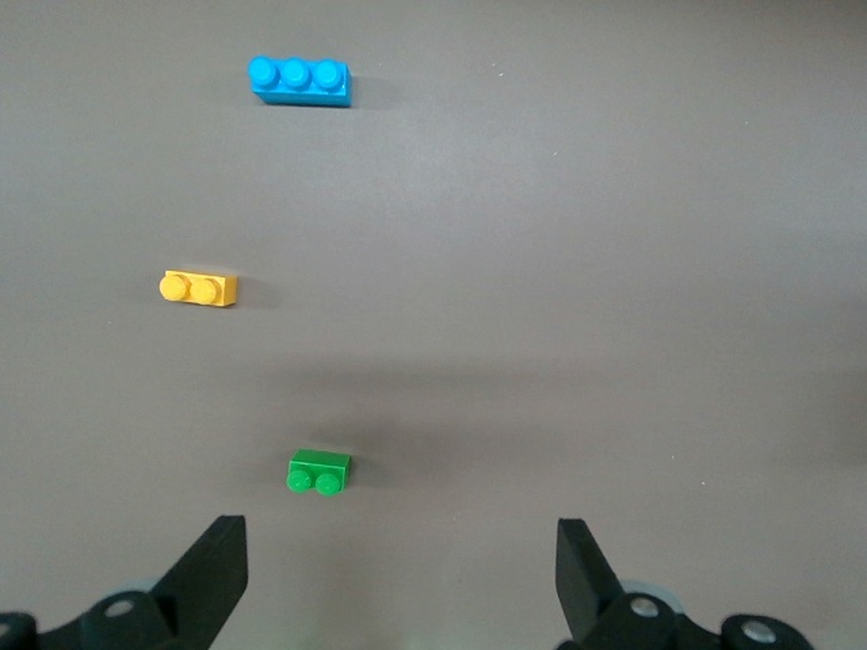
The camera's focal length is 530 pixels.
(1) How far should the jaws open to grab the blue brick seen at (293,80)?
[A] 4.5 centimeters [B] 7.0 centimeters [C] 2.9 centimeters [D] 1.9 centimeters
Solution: [A] 4.5 centimeters
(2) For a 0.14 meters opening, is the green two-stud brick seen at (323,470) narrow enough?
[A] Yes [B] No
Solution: [A] Yes
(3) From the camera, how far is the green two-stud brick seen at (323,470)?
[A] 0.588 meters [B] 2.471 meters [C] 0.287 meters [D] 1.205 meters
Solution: [A] 0.588 meters
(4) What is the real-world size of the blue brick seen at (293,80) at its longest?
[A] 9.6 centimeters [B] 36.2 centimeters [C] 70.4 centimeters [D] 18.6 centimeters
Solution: [A] 9.6 centimeters
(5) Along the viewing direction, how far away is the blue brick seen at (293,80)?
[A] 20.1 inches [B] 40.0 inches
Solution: [A] 20.1 inches
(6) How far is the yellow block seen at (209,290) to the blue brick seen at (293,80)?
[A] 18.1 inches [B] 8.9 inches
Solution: [B] 8.9 inches
